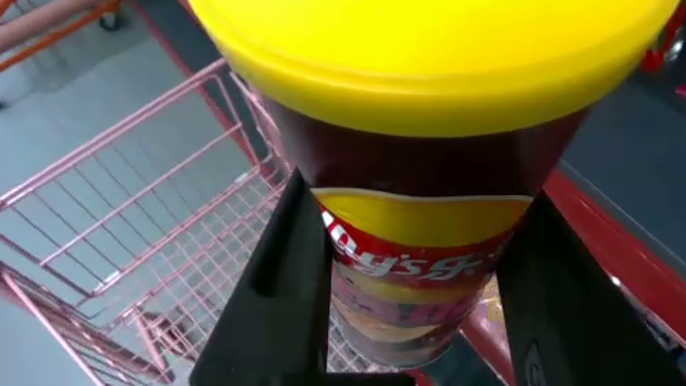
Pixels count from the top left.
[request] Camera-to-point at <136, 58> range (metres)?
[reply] Roughly 1.75m.
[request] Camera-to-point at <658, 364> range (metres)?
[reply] Roughly 0.06m.
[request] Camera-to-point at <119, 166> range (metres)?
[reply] Roughly 1.51m.
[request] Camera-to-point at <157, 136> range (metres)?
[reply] Roughly 1.58m.
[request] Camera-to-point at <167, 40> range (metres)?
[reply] Roughly 1.75m.
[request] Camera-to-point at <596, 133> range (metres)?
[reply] Roughly 0.39m.
